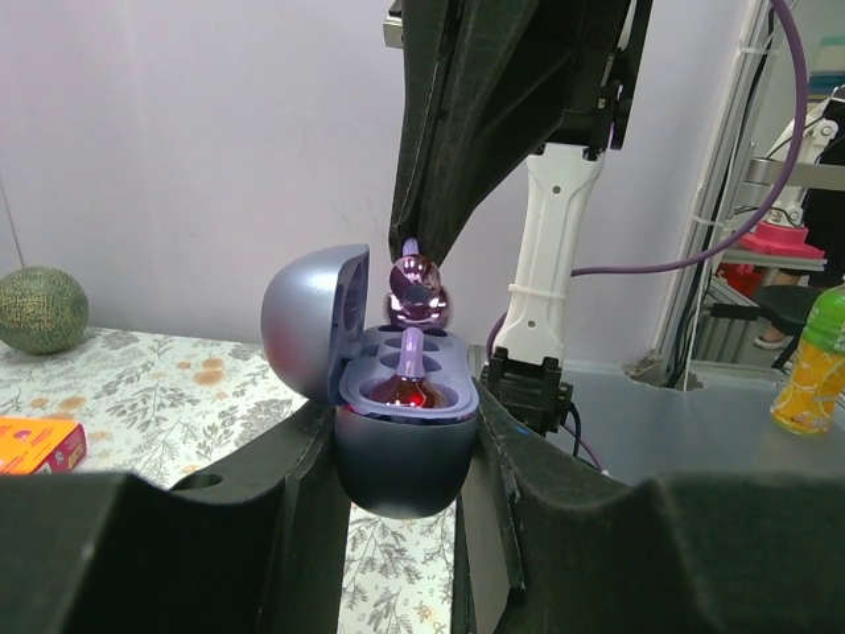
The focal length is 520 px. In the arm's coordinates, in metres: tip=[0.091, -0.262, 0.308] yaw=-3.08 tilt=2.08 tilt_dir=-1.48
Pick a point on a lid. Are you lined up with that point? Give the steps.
Lid: at (314, 297)
Going straight down, the gripper lands at: (407, 384)
Error right in the image ≈ -0.017 m
Error up in the image ≈ -0.048 m (measured in the arm's xy plane; from this camera angle, the point appears above the landing spot)
Image right, in the arm's axes = (cos(yaw), sin(yaw)) = (cos(-3.08), sin(-3.08)) = (-0.998, -0.062)
Image up, in the arm's axes = (-sin(yaw), cos(yaw)) = (0.062, -0.998)
Move = error right * image right + error up * image up = -0.017 * (-0.998, -0.062) + (-0.048) * (0.062, -0.998) = (0.014, 0.049) m
New position = tip + move = (0.091, -0.262) + (0.014, 0.049) = (0.105, -0.213) m
Distance to move = sqrt(0.014^2 + 0.049^2) = 0.051 m
Lined up (within 0.02 m)? 0.051 >= 0.02, so no
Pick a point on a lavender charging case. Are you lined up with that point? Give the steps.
Lavender charging case: at (403, 456)
Going straight down, the gripper lands at: (407, 384)
Error right in the image ≈ 0.000 m
Error up in the image ≈ -0.058 m
Image right, in the arm's axes = (cos(yaw), sin(yaw)) = (cos(-3.08), sin(-3.08)) = (-0.998, -0.062)
Image up, in the arm's axes = (-sin(yaw), cos(yaw)) = (0.062, -0.998)
Move = error right * image right + error up * image up = 0.000 * (-0.998, -0.062) + (-0.058) * (0.062, -0.998) = (-0.004, 0.058) m
New position = tip + move = (0.091, -0.262) + (-0.004, 0.058) = (0.087, -0.204) m
Distance to move = sqrt((-0.004)^2 + 0.058^2) = 0.058 m
Lined up (within 0.02 m)? 0.058 >= 0.02, so no
